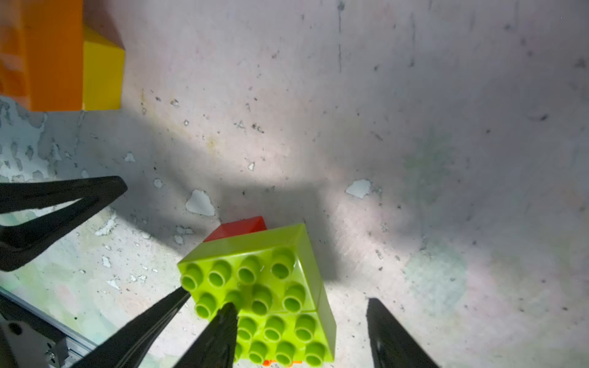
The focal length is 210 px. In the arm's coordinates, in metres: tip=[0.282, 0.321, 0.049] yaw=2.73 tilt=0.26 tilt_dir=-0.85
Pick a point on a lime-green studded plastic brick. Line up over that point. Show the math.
Lime-green studded plastic brick: pixel (258, 270)
Where the gripper would land: (298, 307)
Offset right in the picture: about -0.016 m
Offset up in the picture: about 0.019 m
Picture right, in the arm's axes = (cos(yaw), sin(yaw)) = (cos(2.73), sin(2.73)) = (-0.916, 0.400)
Picture up, in the arm's axes = (-sin(yaw), cos(yaw)) = (-0.400, -0.916)
Move = offset right * picture right + offset up * picture up = -0.016 * (-0.916, 0.400) + 0.019 * (-0.400, -0.916) = (0.007, -0.024) m
Goal = tip + move = (0.282, 0.321) + (0.007, -0.024) = (0.289, 0.297) m
Distance to move = sqrt(0.007^2 + (-0.024)^2) = 0.025 m
Lined up before the move (within 0.02 m)? 0.025 >= 0.02, so no
